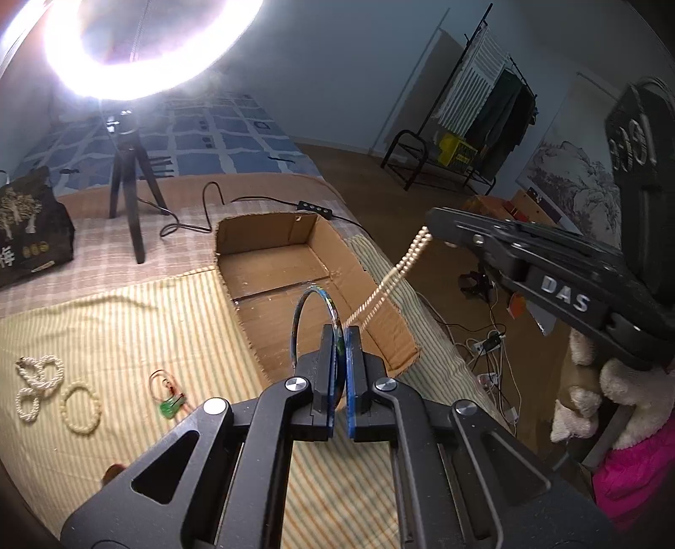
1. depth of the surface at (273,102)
Seen from the camera, the surface at (273,102) lies at a depth of 138.8 cm.
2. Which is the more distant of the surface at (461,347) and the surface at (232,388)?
Of the two, the surface at (461,347) and the surface at (232,388), the farther is the surface at (461,347).
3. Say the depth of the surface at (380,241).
The distance between the lens and the surface at (380,241) is 119.7 cm.
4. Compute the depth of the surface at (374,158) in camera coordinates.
The camera is separated from the surface at (374,158) by 207.5 cm.
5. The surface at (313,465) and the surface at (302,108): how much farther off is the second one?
Depth-wise, the surface at (302,108) exceeds the surface at (313,465) by 131.3 cm.
